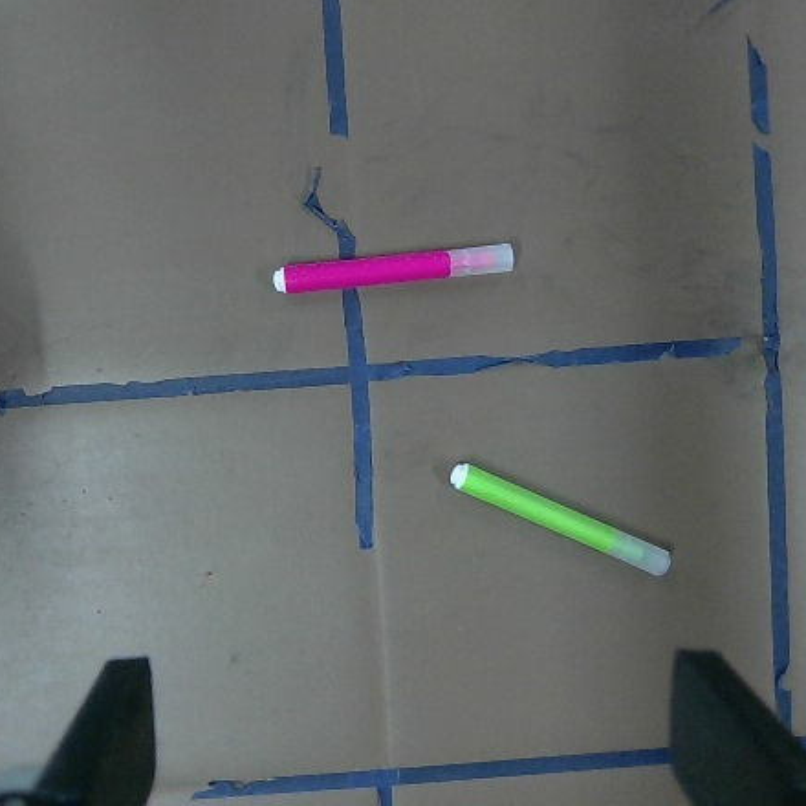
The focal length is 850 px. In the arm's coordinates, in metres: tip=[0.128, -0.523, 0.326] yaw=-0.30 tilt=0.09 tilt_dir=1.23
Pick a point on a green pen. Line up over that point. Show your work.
Green pen: pixel (473, 480)
Going straight down, the gripper lands at: (365, 467)
Offset right in the image ≈ 0.061 m
Offset up in the image ≈ -0.007 m
Image right, in the arm's axes = (cos(yaw), sin(yaw)) = (cos(-0.30), sin(-0.30)) = (0.955, -0.296)
Image up, in the arm's axes = (-sin(yaw), cos(yaw)) = (0.296, 0.955)
Move = offset right · image right + offset up · image up = 0.061 · (0.955, -0.296) + (-0.007) · (0.296, 0.955) = (0.056, -0.025) m
Target = tip + move = (0.128, -0.523) + (0.056, -0.025) = (0.184, -0.548) m
Distance to move = √(0.056² + (-0.025)²) = 0.061 m
Lined up before the move (within 0.02 m)? 0.061 ≥ 0.02, so no
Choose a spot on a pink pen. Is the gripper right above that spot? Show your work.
Pink pen: pixel (493, 257)
Going straight down, the gripper lands at: (365, 467)
Offset right in the image ≈ 0.074 m
Offset up in the image ≈ 0.118 m
Image right, in the arm's axes = (cos(yaw), sin(yaw)) = (cos(-0.30), sin(-0.30)) = (0.955, -0.296)
Image up, in the arm's axes = (-sin(yaw), cos(yaw)) = (0.296, 0.955)
Move = offset right · image right + offset up · image up = 0.074 · (0.955, -0.296) + 0.118 · (0.296, 0.955) = (0.106, 0.091) m
Target = tip + move = (0.128, -0.523) + (0.106, 0.091) = (0.234, -0.432) m
Distance to move = √(0.106² + 0.091²) = 0.140 m
Lined up (within 0.02 m)? 0.140 ≥ 0.02, so no
